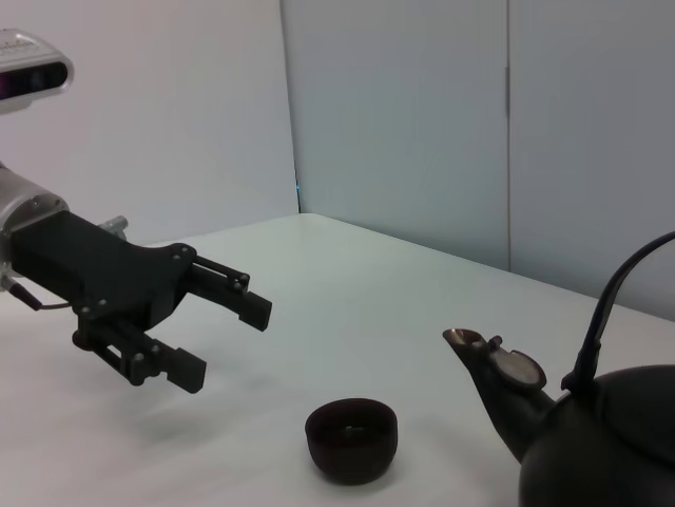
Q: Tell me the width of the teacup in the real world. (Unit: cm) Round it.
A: approx. 5 centimeters
